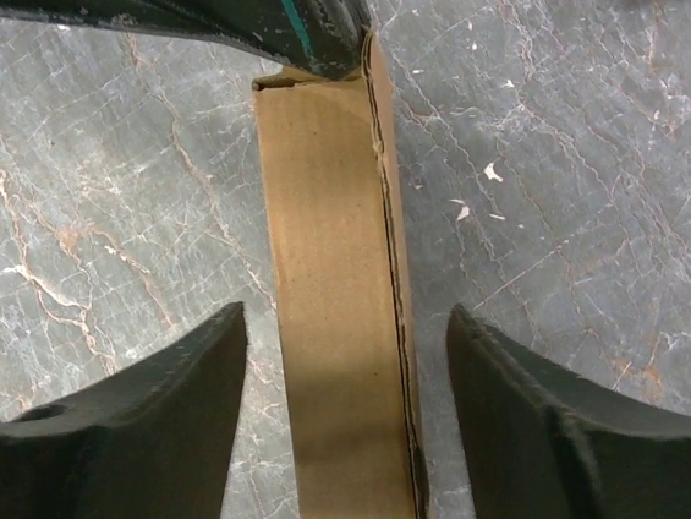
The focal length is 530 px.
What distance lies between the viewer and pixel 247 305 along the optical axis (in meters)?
0.266

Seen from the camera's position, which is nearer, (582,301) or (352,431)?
(352,431)

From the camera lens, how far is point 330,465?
0.136 metres

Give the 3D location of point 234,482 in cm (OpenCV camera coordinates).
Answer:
(-5.6, 11.3, 26.8)

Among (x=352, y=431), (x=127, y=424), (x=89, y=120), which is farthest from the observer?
(x=89, y=120)

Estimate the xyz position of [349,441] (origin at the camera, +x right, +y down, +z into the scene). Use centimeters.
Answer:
(0.1, 4.6, 13.5)

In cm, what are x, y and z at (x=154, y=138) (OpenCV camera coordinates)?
(-9.5, -6.0, 26.3)

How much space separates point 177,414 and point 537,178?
22.9 centimetres

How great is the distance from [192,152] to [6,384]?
148 millimetres

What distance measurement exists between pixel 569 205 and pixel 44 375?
0.278m

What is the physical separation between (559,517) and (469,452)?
5.5cm

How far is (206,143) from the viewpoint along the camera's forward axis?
0.264 meters

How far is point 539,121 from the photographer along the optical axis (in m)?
0.267

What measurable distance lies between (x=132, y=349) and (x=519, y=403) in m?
0.226

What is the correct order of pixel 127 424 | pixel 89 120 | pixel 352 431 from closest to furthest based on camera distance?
pixel 127 424, pixel 352 431, pixel 89 120

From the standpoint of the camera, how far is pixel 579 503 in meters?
0.064

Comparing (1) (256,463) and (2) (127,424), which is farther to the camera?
(1) (256,463)

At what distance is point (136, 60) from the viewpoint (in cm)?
26.2

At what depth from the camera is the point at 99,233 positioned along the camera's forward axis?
10.38 inches

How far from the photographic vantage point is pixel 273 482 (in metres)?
0.268

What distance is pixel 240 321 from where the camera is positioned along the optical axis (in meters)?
0.139

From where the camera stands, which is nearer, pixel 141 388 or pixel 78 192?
pixel 141 388

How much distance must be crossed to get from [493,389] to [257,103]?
0.280 feet
